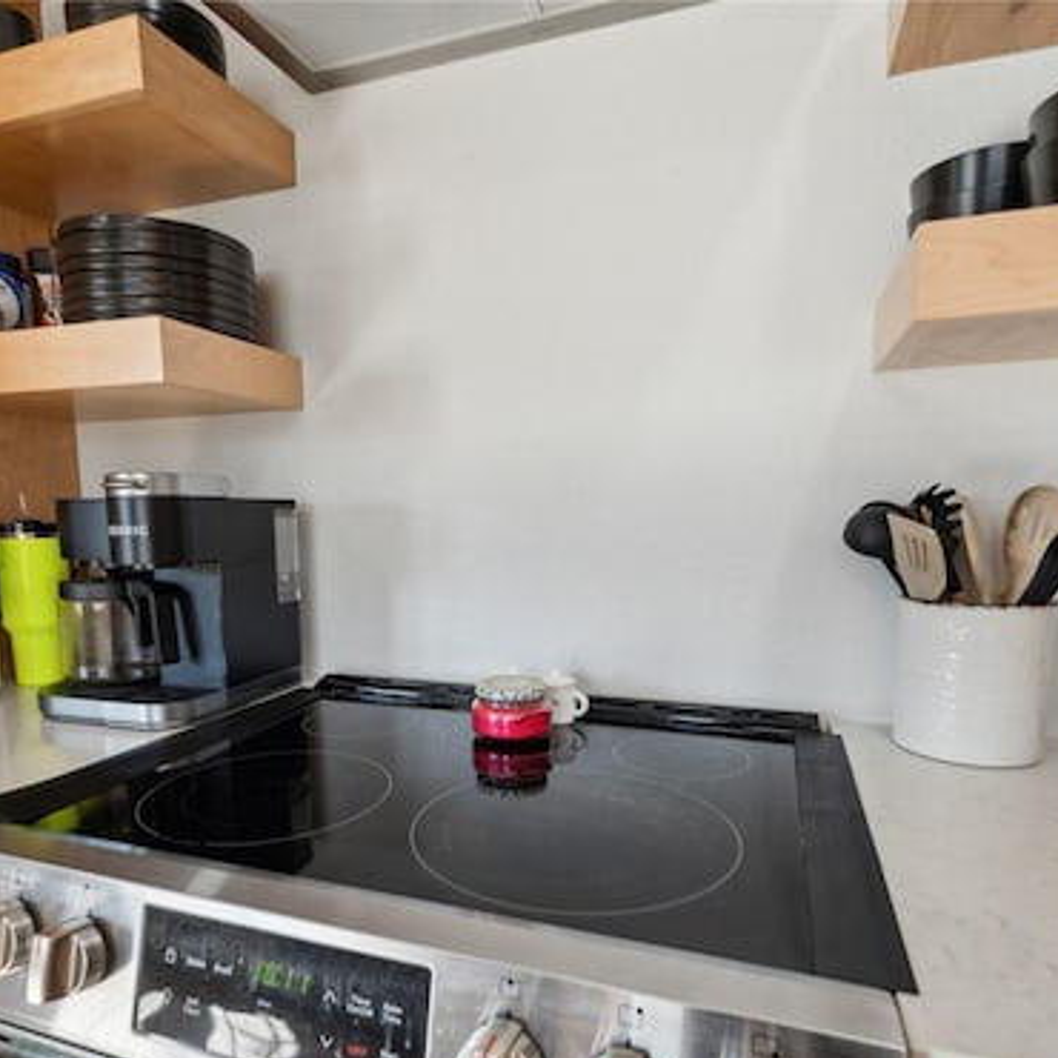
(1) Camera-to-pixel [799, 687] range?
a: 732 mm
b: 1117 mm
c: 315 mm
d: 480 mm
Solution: b: 1117 mm
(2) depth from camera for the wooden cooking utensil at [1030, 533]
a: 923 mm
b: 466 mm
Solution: a: 923 mm
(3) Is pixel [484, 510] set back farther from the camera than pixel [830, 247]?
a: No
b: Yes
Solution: b: Yes
